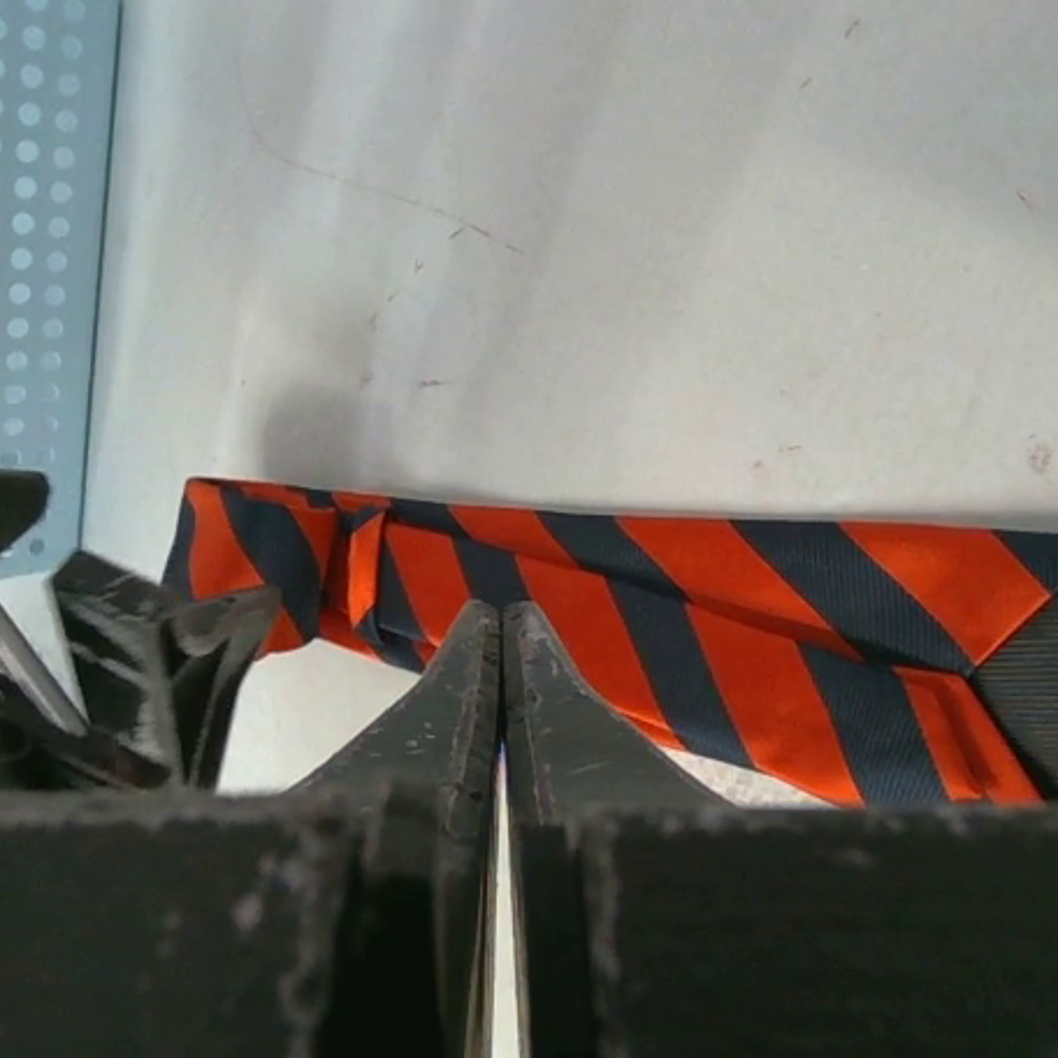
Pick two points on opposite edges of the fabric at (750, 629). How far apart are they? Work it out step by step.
Physical size: about 5.9 cm
Edge pixels: (738, 763), (761, 521)
Size in pixels = sqrt((761 - 738)^2 + (763 - 521)^2) = 243 px
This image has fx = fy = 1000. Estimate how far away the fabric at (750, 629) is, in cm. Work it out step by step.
Depth = focal length * physical size / size in pixels = 1000 * 5.9 / 243 = 24.3 cm
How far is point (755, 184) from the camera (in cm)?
24.2
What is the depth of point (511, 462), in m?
0.30
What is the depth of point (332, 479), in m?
0.36
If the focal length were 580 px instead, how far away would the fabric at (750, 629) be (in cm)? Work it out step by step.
Depth = focal length * physical size / size in pixels = 580 * 5.9 / 243 = 14.1 cm
